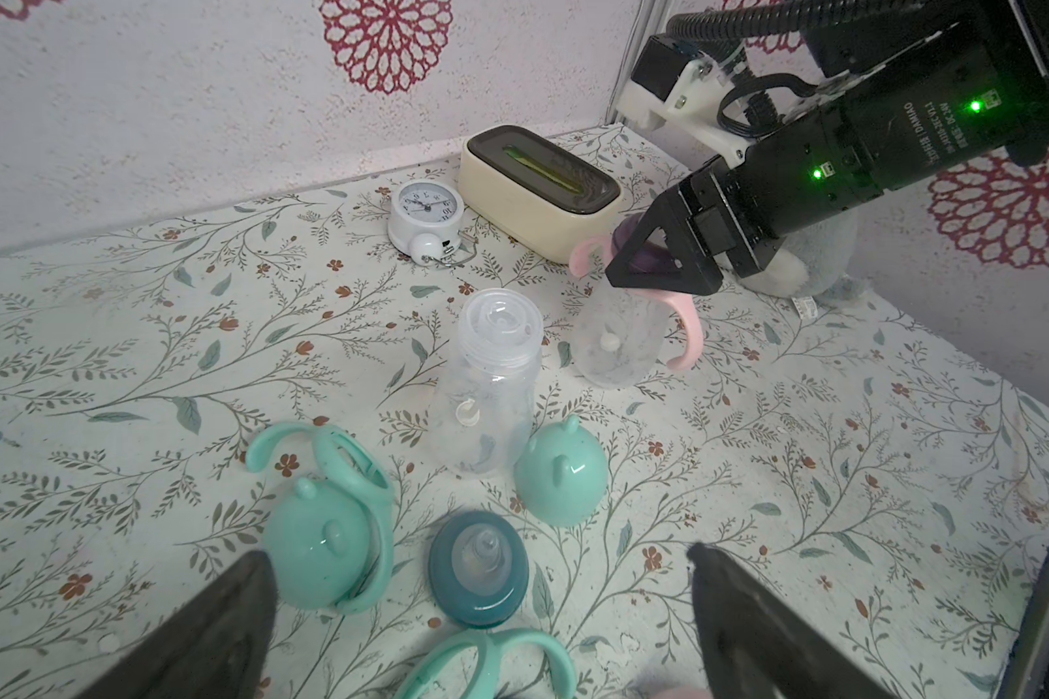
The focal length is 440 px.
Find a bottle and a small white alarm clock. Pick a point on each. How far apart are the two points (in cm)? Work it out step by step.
Bottle: pixel (483, 393), depth ≈ 27.7 cm
Small white alarm clock: pixel (427, 205), depth ≈ 48.5 cm
Offset across the image ≈ 17.7 cm
Depth offset = 48.5 − 27.7 = 20.8 cm
Total distance = √(offset across the image² + depth offset²) = √(17.7² + 20.8²) = 27.3 cm
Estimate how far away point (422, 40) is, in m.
0.55
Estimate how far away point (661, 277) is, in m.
0.30
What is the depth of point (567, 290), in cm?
49.0
